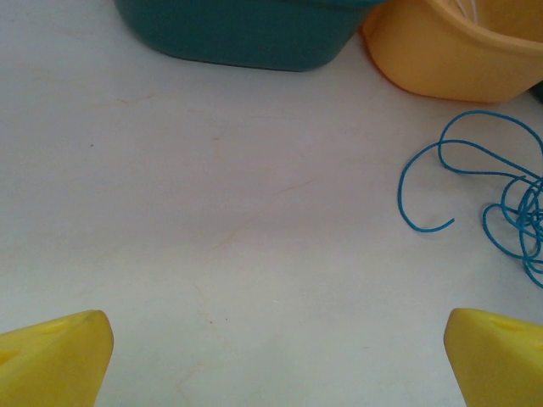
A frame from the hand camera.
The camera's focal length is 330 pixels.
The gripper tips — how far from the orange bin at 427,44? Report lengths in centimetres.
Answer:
19
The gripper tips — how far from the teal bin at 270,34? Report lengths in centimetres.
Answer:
15
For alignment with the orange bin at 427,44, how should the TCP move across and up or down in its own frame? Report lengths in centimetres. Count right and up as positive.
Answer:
[9, 7]
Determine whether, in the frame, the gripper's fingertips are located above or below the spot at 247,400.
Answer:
above
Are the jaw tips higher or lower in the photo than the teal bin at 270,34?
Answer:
lower
